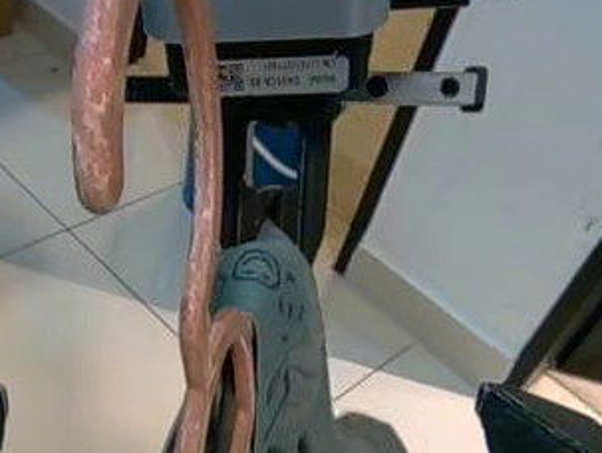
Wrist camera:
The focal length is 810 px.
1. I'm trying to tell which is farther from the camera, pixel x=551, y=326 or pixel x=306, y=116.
Pixel x=551, y=326 lies farther out.
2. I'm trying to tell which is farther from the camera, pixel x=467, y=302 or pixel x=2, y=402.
Pixel x=467, y=302 lies farther out.
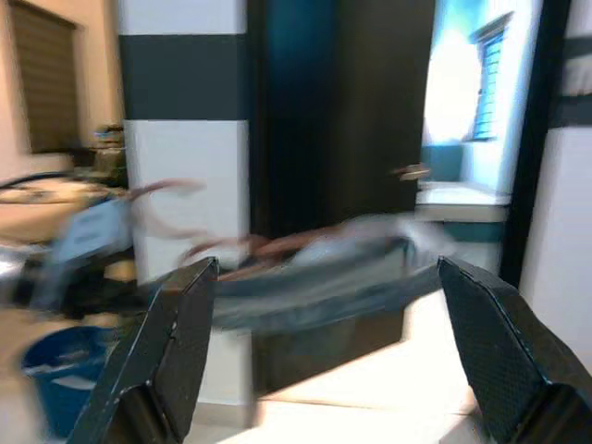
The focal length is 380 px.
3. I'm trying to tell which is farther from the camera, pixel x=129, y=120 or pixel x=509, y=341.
Pixel x=129, y=120 lies farther out.
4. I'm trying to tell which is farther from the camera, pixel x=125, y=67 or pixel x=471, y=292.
Pixel x=125, y=67 lies farther out.
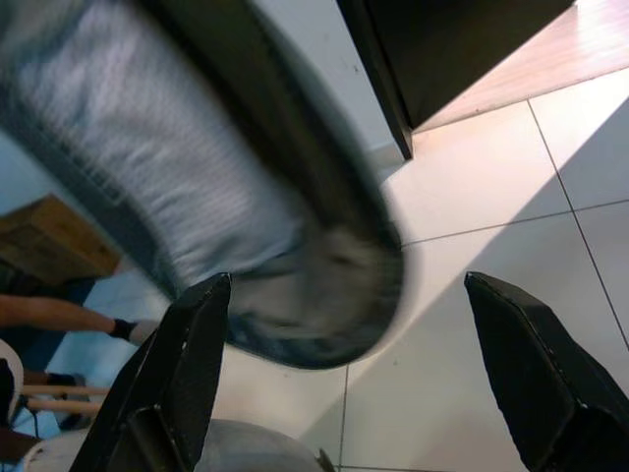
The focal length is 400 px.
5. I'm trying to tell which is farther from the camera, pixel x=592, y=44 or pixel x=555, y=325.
Pixel x=592, y=44 lies farther out.
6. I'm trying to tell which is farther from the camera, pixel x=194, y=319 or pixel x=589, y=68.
Pixel x=589, y=68 lies farther out.
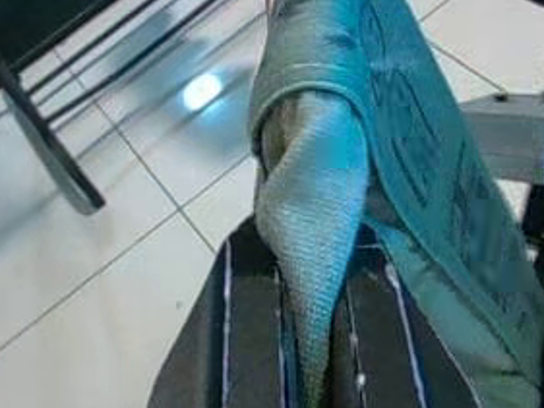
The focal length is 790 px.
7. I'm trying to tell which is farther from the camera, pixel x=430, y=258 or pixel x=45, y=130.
Pixel x=45, y=130 lies farther out.
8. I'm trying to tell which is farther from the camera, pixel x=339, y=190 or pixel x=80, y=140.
Pixel x=80, y=140 lies farther out.
